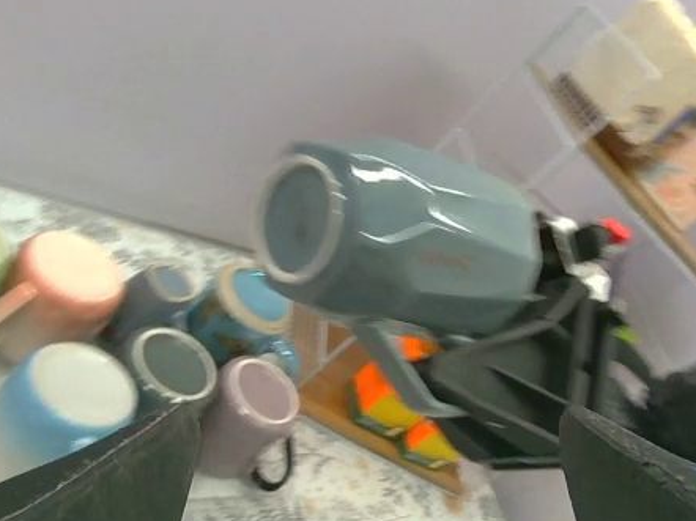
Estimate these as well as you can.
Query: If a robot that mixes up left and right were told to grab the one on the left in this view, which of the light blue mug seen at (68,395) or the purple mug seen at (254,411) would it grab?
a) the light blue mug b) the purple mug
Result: b
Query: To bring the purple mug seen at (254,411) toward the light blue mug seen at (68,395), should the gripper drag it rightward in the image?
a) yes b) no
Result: b
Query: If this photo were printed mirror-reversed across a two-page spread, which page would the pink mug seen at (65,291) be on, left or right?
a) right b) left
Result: a
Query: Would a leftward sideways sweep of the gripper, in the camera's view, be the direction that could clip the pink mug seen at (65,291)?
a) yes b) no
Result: a
